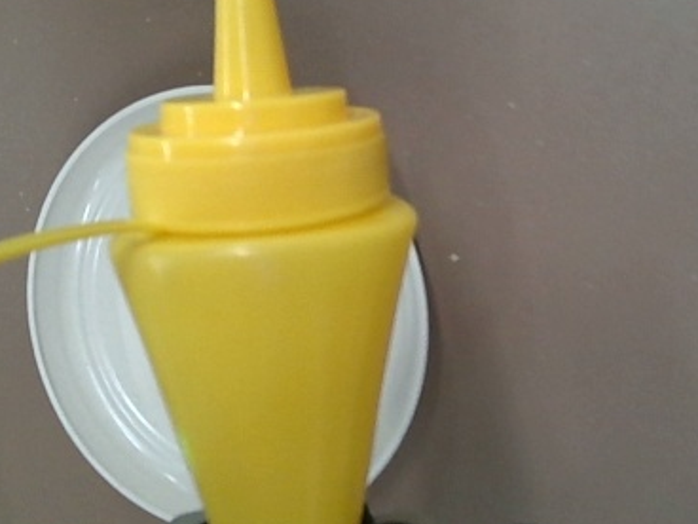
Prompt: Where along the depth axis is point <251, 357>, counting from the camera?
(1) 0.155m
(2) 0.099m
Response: (2) 0.099m

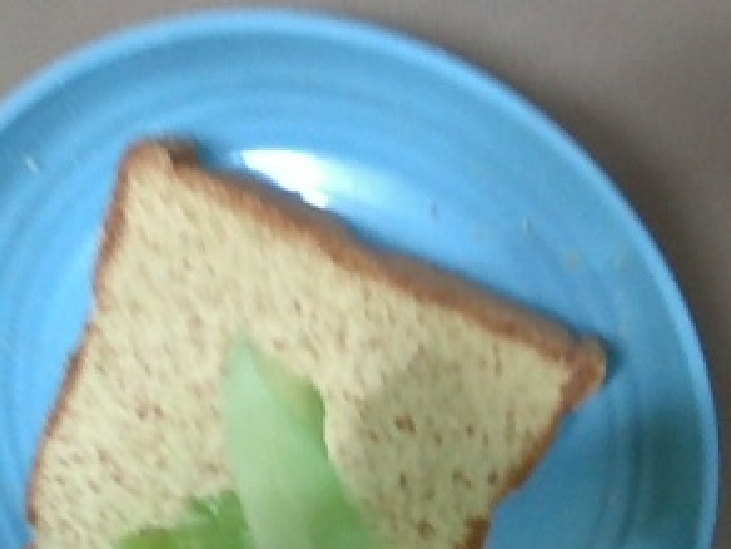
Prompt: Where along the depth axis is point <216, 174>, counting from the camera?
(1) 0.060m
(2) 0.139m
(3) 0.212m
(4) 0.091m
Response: (3) 0.212m

